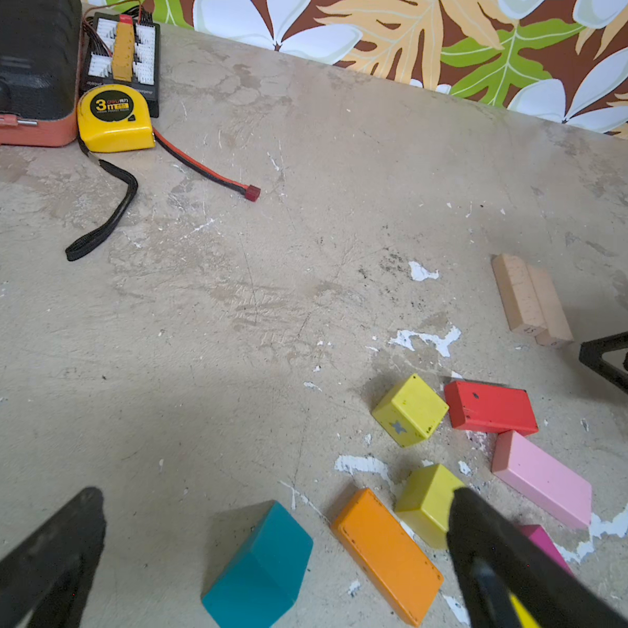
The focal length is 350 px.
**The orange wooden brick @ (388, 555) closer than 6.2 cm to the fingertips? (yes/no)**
no

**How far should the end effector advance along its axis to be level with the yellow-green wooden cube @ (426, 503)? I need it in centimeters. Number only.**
6.6

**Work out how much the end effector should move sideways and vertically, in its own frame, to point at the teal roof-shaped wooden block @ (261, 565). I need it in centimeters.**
0.6 left, then 8.5 down

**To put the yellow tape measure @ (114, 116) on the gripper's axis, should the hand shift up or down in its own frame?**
up

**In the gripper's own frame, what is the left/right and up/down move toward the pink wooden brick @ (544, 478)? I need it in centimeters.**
18.1 right, then 11.2 down

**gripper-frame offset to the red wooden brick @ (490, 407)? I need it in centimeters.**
15.6 right, then 8.4 down, then 13.4 forward

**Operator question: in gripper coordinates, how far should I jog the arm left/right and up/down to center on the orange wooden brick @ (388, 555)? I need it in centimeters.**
6.2 right, then 10.8 down

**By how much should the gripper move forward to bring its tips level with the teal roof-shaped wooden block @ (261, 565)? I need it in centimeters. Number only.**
3.5

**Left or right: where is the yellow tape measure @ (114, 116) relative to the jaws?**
left

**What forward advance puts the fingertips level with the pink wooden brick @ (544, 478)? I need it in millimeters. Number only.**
100

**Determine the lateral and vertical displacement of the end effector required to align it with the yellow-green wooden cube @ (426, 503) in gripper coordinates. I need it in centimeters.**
8.4 right, then 8.7 down

